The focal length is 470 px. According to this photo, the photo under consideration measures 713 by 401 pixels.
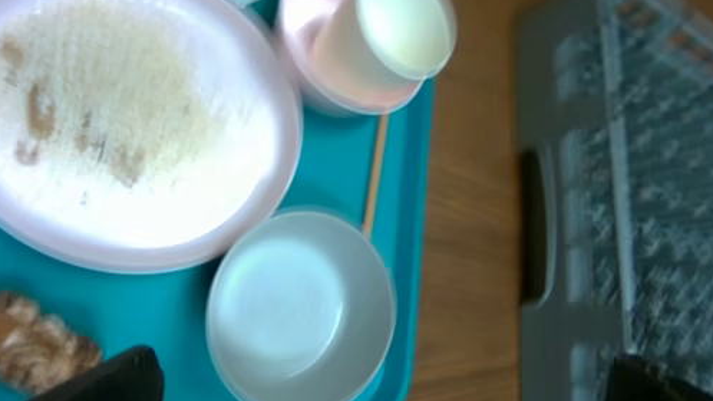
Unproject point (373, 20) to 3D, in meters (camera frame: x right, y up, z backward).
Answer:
(0.011, 0.113, -0.294)

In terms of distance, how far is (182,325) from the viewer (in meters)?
0.283

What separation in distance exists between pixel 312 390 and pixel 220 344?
64mm

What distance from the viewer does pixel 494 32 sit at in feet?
1.537

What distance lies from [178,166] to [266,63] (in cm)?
8.7

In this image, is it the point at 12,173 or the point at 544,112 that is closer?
the point at 12,173

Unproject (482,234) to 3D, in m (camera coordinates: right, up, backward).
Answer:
(0.115, -0.031, -0.416)

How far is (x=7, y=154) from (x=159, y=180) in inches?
2.88

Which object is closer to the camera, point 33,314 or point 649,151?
point 33,314

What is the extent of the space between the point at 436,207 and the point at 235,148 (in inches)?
6.84

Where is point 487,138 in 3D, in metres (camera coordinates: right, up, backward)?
(0.125, 0.059, -0.438)

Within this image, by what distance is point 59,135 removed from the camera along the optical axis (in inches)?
10.37

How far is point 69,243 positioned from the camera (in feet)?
0.839

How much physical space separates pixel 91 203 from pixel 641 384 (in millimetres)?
276

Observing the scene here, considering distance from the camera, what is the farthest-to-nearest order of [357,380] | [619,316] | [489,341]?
[489,341]
[619,316]
[357,380]

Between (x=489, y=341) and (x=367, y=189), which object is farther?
(x=489, y=341)

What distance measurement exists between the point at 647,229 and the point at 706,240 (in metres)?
0.129

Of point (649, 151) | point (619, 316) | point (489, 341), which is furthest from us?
point (649, 151)

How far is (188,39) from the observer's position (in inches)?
11.93

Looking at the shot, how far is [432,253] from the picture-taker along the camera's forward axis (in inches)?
15.12

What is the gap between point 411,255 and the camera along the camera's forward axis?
0.361m

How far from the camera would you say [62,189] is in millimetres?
262

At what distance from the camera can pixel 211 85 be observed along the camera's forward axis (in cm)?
30.8
